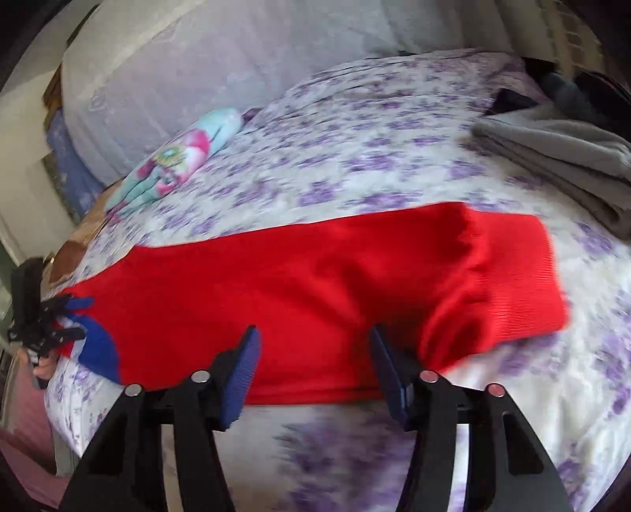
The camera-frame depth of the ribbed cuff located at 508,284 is 9 cm.
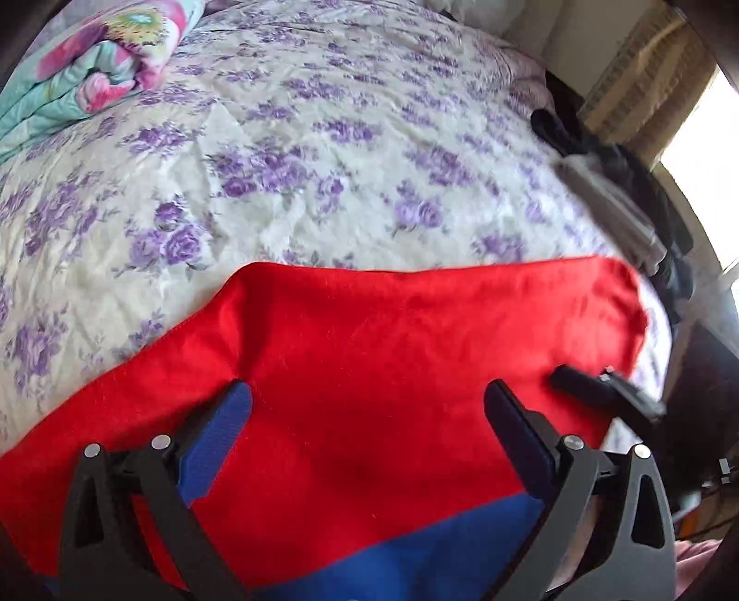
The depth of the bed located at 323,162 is 18 cm.
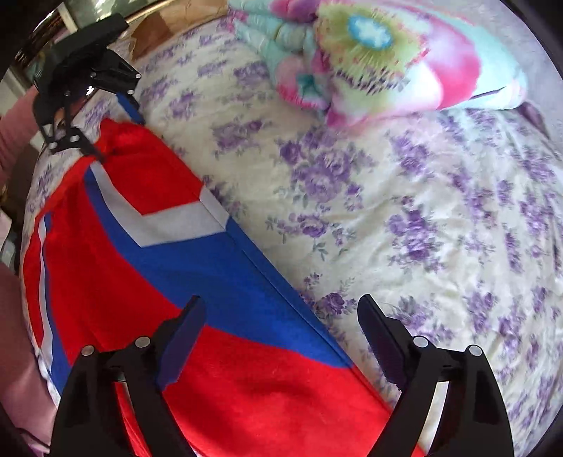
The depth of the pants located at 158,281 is 15 cm.
